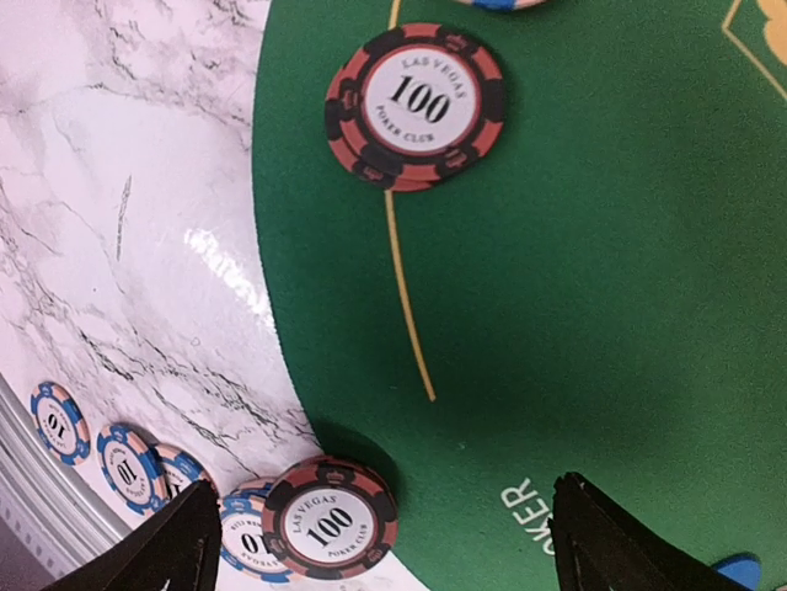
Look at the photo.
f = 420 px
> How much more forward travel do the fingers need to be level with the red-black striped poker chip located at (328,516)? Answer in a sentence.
To be level with the red-black striped poker chip located at (328,516), the gripper must still advance 0.009 m.
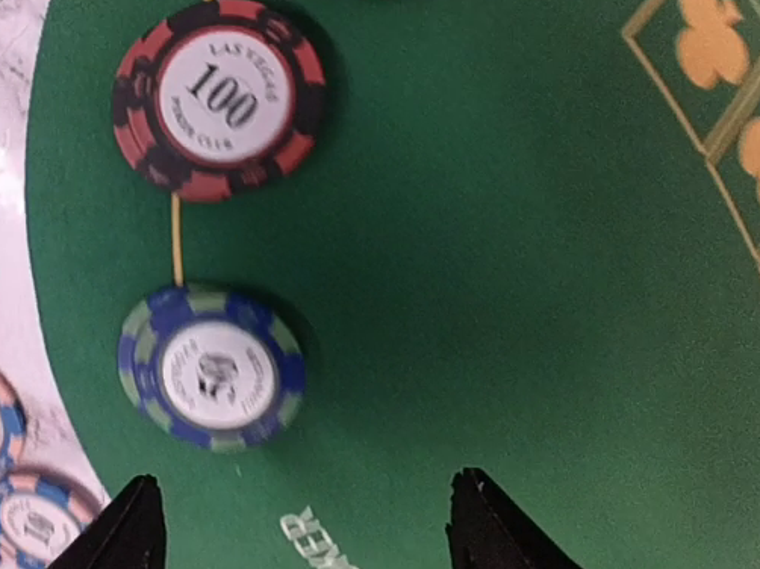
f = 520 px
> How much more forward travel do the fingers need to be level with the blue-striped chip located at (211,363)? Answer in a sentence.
To be level with the blue-striped chip located at (211,363), the gripper must still advance 0.029 m.
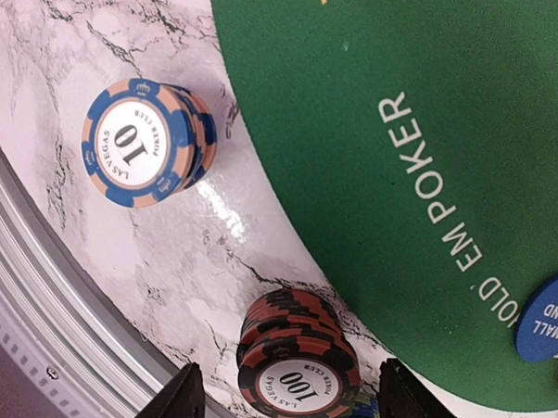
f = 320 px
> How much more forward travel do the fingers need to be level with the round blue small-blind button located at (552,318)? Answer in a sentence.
To be level with the round blue small-blind button located at (552,318), the gripper must still advance 0.015 m.
